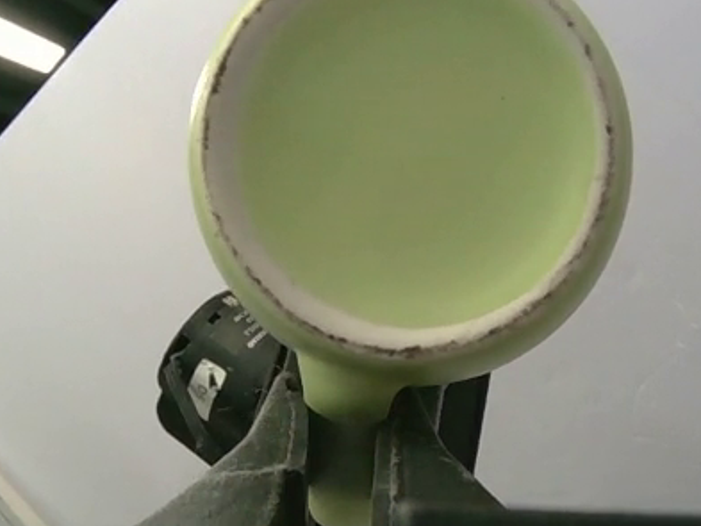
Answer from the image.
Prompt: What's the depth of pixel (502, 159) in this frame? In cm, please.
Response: 10.3

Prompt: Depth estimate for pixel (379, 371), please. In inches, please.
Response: 4.3

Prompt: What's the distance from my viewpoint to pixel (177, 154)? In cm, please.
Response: 74.4

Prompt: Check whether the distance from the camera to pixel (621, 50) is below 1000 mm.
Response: yes

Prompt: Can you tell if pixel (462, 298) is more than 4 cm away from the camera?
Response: yes

